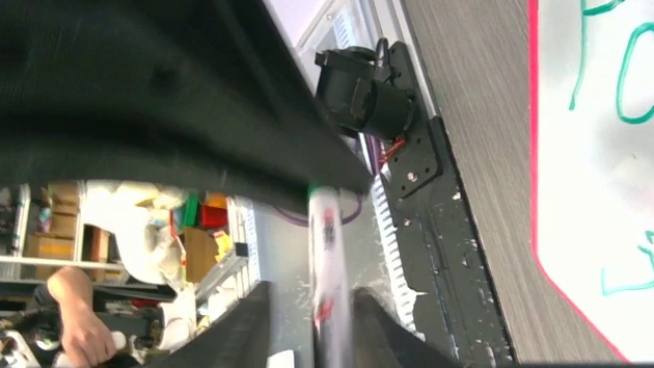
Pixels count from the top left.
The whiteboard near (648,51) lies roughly 5.9 inches from the fingertips.
